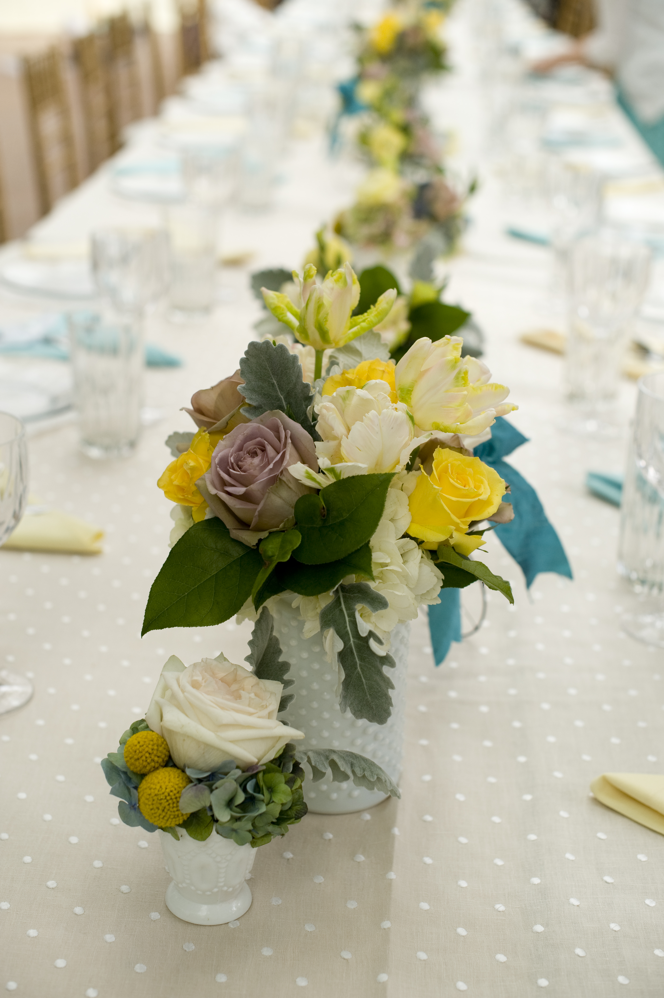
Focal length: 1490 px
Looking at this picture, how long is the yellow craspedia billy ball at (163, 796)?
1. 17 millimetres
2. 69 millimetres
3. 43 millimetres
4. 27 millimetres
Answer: 4
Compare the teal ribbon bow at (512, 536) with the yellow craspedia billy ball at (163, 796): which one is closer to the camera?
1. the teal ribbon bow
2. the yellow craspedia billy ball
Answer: 2
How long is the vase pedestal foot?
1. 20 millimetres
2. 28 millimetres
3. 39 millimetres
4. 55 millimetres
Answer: 3
